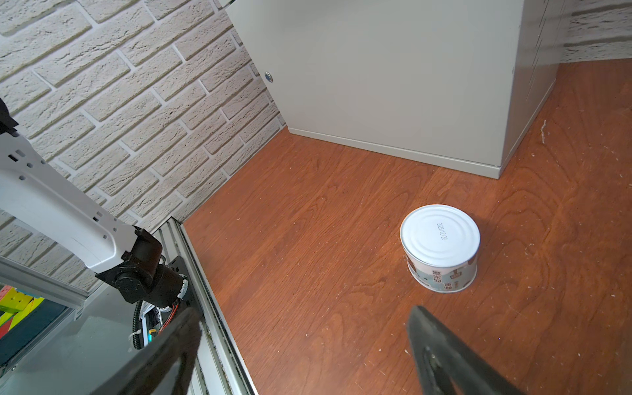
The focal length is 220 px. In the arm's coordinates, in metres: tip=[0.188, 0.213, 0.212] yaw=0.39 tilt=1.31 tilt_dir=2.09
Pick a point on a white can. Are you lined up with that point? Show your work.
White can: pixel (440, 239)
Going straight down, the gripper lands at: (391, 390)
Error right in the image ≈ 0.093 m
Error up in the image ≈ 0.106 m
Image right, in the arm's axes = (cos(yaw), sin(yaw)) = (cos(0.39), sin(0.39)) = (0.925, 0.380)
Image up, in the arm's axes = (-sin(yaw), cos(yaw)) = (-0.380, 0.925)
Move = error right * image right + error up * image up = 0.093 * (0.925, 0.380) + 0.106 * (-0.380, 0.925) = (0.046, 0.133) m
Goal = tip + move = (0.188, 0.213) + (0.046, 0.133) = (0.234, 0.346) m
Distance to move = sqrt(0.046^2 + 0.133^2) = 0.141 m
Lined up (within 0.02 m)? 0.141 >= 0.02, so no
